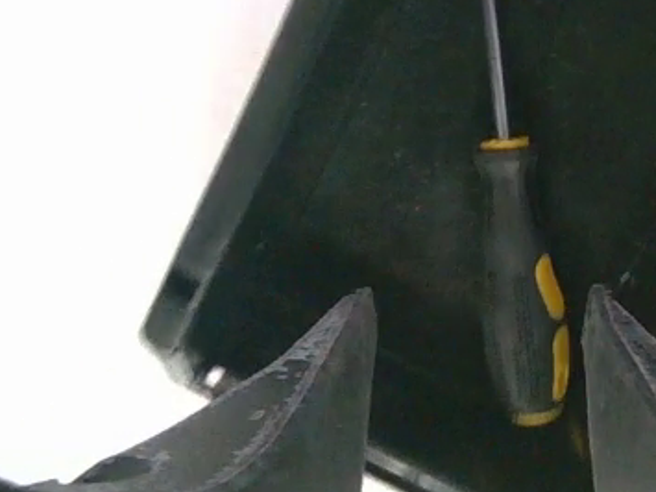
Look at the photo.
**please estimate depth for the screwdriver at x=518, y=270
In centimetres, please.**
22.2 centimetres from the camera.

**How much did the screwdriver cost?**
The photo can't show what the screwdriver cost, so I can't tell.

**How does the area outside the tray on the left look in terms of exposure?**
It is very bright and washed out to nearly plain white.

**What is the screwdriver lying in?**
The screwdriver is lying in a dark tray.

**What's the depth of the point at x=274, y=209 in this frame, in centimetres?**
20.6 centimetres, roughly.

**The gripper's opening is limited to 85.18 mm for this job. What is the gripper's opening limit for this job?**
85.18 mm

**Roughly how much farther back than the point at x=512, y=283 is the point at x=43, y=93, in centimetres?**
The point at x=43, y=93 sits 3.8 centimetres further back.

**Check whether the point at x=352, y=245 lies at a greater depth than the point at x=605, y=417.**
yes

